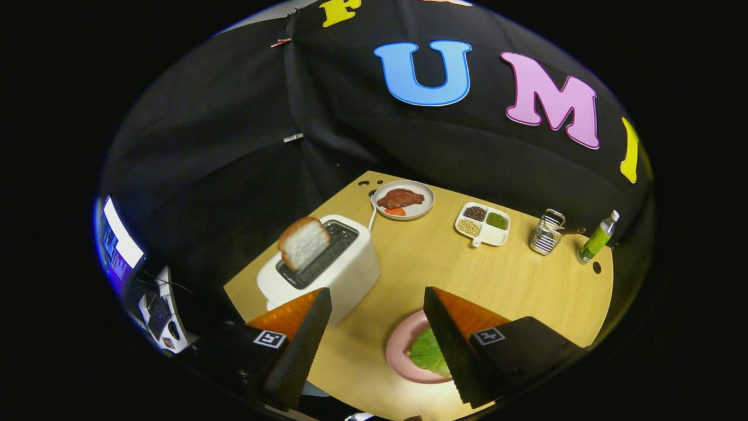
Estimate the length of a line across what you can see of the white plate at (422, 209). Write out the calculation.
Real span ≈ 21.4 cm
Edges: (371, 200), (433, 200)
Span in the image = 433 - 371 = 62 px
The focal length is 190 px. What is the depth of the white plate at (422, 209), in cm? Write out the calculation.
Distance from the camera = focal length · real span / span in the image = 190 · 21.4 / 62 = 65.6 cm
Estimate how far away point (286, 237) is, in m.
0.26
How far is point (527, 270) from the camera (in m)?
0.37
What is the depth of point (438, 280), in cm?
41.0
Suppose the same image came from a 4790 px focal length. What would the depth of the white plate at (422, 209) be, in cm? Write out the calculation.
Distance from the camera = focal length · real span / span in the image = 4790 · 21.4 / 62 = 1653.3 cm
